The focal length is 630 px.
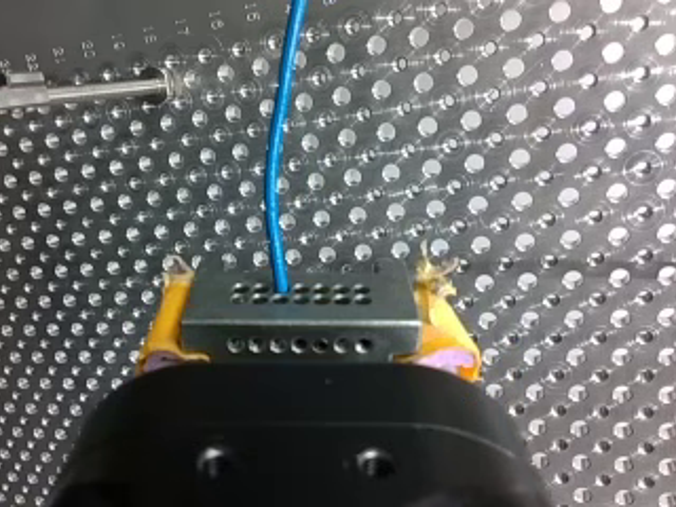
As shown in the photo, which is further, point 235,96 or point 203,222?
point 203,222

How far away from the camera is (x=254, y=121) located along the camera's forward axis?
0.33m

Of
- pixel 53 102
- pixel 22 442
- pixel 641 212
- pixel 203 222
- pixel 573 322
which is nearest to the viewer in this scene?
pixel 53 102

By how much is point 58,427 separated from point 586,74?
0.40m

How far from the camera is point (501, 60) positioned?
0.29m

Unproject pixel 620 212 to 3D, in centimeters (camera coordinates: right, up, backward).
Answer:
(12.6, 1.8, -29.4)

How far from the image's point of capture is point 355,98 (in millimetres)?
311

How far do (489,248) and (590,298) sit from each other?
0.171 ft

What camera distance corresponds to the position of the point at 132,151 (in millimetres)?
357

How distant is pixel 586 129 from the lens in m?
0.29

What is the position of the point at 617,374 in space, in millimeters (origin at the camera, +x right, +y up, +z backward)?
(135, -59, -316)

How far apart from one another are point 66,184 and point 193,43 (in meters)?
0.12

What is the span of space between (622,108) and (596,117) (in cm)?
1.0

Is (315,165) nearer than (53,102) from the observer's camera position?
No

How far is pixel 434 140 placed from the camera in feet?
1.01

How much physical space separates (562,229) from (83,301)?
28.6cm

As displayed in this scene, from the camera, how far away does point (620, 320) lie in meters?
0.31

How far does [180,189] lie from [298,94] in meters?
0.09

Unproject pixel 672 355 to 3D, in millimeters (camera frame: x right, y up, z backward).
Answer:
(156, -48, -306)

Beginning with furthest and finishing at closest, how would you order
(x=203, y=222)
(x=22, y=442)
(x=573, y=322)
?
(x=22, y=442), (x=203, y=222), (x=573, y=322)

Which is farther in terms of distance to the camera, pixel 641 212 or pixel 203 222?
pixel 203 222

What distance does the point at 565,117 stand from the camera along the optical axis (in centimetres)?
28.8

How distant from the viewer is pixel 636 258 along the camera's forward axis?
0.978 feet
